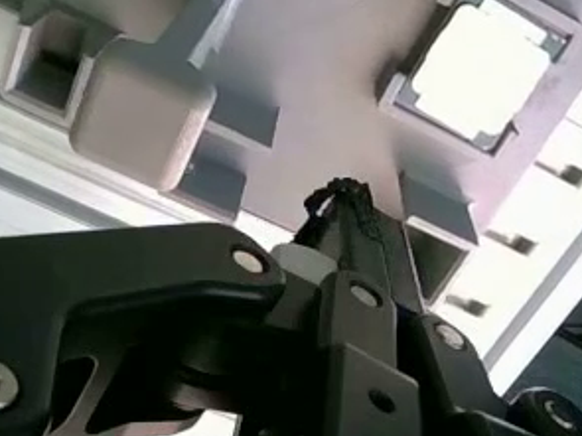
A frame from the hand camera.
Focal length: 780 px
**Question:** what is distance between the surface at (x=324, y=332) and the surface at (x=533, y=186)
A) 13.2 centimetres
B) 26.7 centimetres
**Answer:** B)

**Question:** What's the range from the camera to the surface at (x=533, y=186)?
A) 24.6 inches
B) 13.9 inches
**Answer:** B)

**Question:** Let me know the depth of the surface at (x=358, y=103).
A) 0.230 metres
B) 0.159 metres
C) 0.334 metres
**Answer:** C)

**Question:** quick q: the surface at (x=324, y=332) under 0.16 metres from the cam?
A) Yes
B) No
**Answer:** A)

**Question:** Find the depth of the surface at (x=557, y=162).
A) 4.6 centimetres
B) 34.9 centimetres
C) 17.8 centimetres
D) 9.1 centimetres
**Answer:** B)

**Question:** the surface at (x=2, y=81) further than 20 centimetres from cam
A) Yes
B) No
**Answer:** A)

